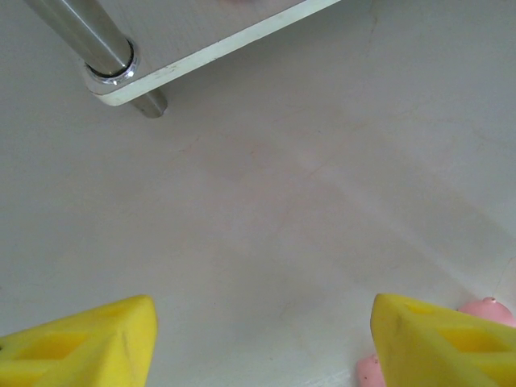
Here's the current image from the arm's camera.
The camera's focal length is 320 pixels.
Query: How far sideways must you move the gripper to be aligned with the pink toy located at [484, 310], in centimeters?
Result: 14.5 cm to the right.
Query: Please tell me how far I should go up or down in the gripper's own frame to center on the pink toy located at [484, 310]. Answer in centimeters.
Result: 8.6 cm down.
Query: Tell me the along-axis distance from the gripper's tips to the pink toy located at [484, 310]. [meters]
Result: Around 0.083 m.
